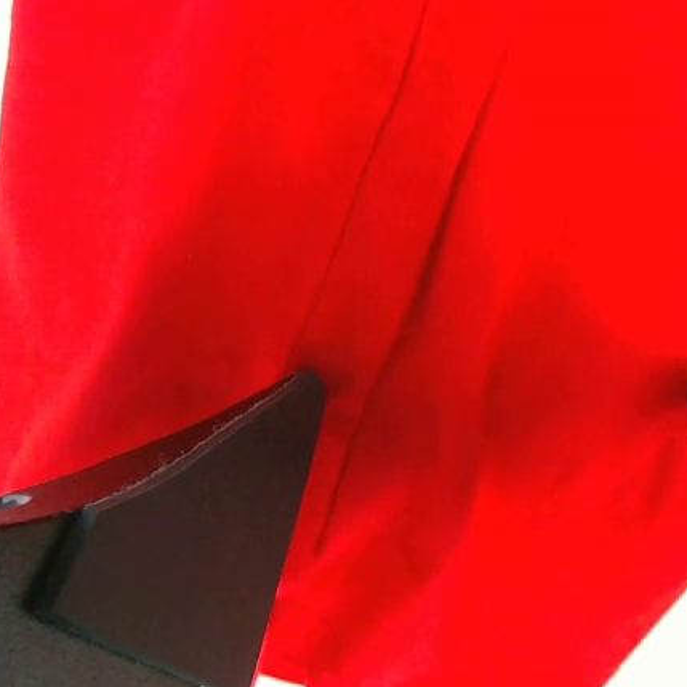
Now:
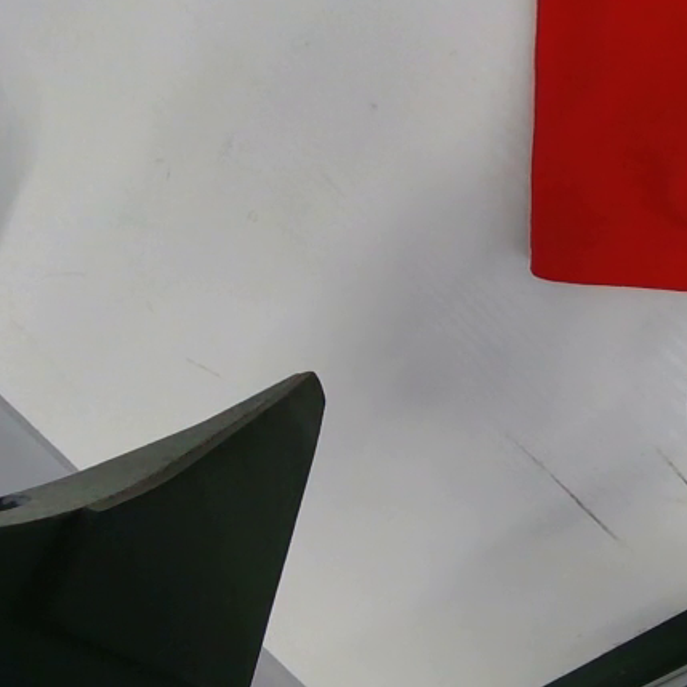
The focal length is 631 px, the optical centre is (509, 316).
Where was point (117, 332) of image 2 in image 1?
out of view
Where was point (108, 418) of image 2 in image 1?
out of view
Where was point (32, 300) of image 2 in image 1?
out of view
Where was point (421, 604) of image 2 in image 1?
out of view
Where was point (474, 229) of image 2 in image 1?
out of view
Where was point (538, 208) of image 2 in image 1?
out of view
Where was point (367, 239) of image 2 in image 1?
out of view
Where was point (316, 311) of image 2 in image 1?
out of view
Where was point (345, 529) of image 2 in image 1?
out of view
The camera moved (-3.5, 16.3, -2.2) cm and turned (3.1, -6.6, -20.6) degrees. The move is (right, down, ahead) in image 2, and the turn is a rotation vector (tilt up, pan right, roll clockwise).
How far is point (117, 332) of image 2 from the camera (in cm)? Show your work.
Same point in image 1: out of view, so can't triangulate
Estimated depth ≈ 29.6 cm
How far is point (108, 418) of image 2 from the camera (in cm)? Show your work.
Same point in image 1: out of view, so can't triangulate
Estimated depth ≈ 31.8 cm
